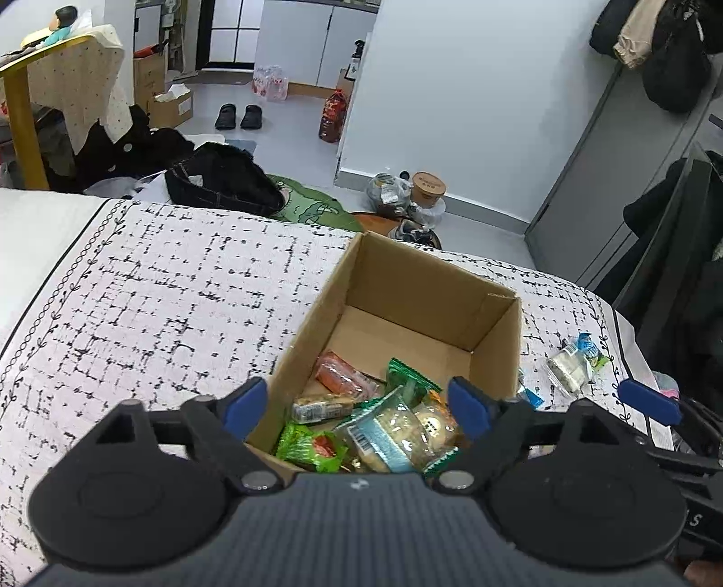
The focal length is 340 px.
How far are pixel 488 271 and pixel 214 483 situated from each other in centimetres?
43.3

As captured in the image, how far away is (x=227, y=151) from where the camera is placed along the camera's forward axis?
3.215 feet

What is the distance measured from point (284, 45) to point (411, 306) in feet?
7.86

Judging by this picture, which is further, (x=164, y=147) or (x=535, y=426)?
(x=164, y=147)

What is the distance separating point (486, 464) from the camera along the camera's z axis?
0.210ft

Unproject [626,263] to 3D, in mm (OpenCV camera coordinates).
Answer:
(560, -78, 533)

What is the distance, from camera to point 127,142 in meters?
0.98

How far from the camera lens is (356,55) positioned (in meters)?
1.21

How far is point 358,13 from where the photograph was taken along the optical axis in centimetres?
161.9

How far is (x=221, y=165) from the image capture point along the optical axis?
942mm

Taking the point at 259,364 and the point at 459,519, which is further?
the point at 259,364

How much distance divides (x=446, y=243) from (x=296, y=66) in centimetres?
176.2

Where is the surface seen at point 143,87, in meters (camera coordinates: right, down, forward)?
(-1.126, -1.118, 1.216)

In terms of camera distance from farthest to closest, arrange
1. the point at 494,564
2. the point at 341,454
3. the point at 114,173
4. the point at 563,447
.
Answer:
the point at 114,173 > the point at 341,454 > the point at 563,447 > the point at 494,564

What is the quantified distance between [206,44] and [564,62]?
9.252ft

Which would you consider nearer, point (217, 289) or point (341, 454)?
point (341, 454)

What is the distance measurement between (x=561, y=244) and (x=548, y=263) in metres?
0.11

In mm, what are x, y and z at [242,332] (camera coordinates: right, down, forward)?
(-114, 31, 318)

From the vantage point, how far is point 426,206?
1.26 m

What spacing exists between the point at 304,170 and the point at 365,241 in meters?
1.25

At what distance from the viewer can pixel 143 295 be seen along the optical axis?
0.31 meters

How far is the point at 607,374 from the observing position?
1.152 ft

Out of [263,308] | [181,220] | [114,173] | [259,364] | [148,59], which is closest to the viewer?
[259,364]
